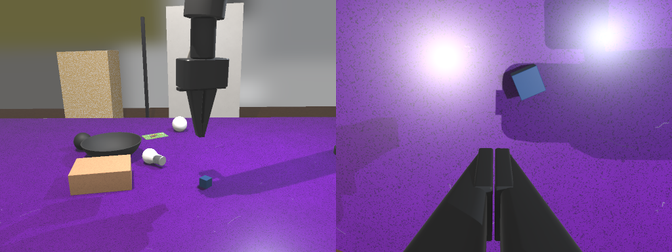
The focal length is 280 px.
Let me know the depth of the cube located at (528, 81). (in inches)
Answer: 8.4
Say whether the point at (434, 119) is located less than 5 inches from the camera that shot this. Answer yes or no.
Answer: no
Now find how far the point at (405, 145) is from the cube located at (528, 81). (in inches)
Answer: 4.8
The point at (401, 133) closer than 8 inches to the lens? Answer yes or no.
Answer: no
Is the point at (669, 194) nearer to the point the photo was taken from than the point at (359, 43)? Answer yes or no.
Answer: no
